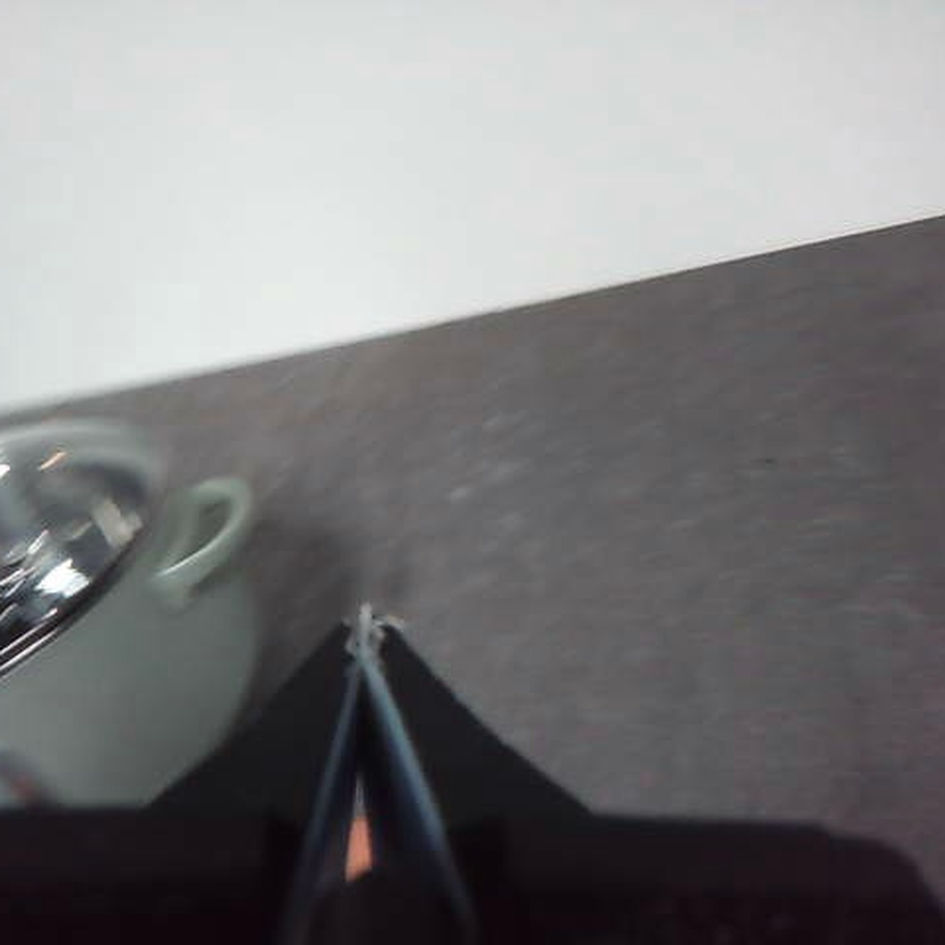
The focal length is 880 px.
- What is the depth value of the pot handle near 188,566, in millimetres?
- That's 396 millimetres.
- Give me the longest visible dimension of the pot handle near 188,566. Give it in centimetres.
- Around 6.8 centimetres, longest side.
